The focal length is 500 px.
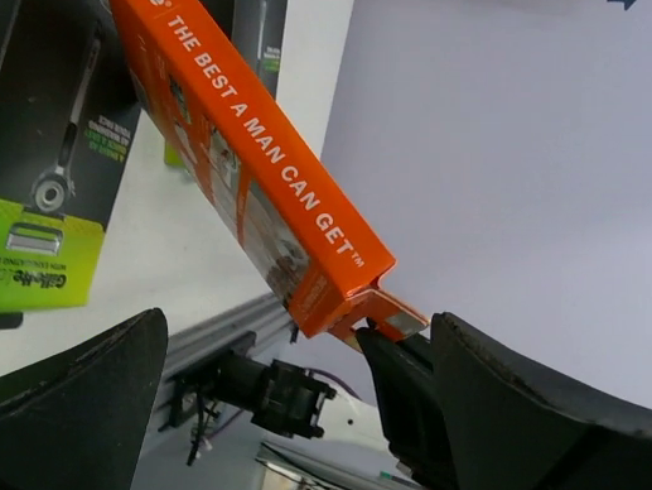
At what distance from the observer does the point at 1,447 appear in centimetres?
6.9

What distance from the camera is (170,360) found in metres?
0.501

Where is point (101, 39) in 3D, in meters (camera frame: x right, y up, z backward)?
(-0.116, 0.106, -0.254)

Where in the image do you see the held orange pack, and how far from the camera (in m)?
[244,142], 0.186 m

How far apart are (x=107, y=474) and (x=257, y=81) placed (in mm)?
147

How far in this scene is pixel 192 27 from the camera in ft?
0.643

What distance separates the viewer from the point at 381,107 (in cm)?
85.0

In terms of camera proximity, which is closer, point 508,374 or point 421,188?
point 508,374

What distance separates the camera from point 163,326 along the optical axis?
0.145 m

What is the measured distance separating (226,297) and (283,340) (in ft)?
0.970

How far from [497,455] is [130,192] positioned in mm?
360

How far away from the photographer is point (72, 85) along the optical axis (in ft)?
0.799

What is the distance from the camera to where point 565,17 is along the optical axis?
29.97 inches

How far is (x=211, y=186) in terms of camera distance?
25.8 cm

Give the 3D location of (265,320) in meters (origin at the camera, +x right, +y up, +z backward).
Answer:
(-0.093, -0.115, -0.756)

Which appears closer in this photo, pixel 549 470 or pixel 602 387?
pixel 549 470

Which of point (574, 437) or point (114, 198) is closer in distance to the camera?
point (574, 437)

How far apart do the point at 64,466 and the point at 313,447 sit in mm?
847
